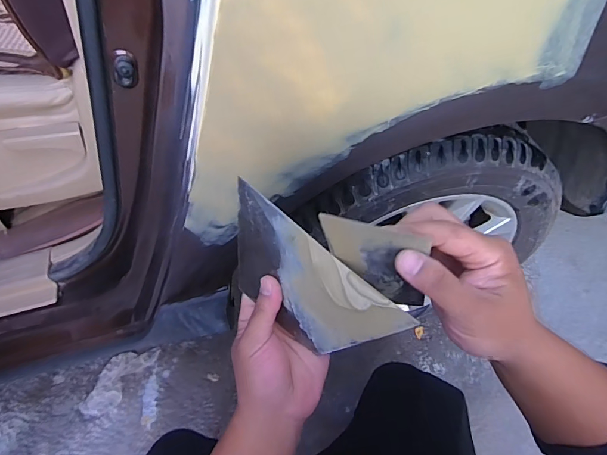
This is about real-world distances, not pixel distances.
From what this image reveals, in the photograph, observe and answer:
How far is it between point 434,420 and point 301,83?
591mm

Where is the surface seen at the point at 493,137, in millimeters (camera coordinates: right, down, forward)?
(292, -139, 585)

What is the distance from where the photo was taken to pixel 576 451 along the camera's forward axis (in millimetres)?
306

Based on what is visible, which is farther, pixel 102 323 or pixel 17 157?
pixel 102 323

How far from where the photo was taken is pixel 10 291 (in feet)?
2.265

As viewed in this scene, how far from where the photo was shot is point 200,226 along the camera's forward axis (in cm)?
49.6

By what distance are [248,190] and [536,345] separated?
0.251 metres

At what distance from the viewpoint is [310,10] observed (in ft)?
1.063

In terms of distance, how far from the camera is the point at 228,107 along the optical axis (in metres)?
0.376

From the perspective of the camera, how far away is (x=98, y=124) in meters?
0.497

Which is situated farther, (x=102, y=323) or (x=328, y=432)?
(x=328, y=432)

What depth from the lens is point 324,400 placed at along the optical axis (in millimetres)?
965

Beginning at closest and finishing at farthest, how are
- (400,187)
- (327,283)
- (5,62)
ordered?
(327,283)
(400,187)
(5,62)

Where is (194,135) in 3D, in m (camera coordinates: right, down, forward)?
(-0.115, -0.097, 0.403)

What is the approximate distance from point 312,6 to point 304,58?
43 millimetres

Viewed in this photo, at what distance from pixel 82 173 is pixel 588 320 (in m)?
1.218

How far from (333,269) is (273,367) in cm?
10.2

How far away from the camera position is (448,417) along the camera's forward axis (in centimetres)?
65.7

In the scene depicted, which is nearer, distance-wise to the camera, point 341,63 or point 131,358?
point 341,63

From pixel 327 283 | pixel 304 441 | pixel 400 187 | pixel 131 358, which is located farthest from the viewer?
pixel 131 358

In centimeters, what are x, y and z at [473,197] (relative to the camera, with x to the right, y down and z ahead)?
(28.9, -5.1, 64.9)

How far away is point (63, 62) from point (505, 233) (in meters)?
0.843

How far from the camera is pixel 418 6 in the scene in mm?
346
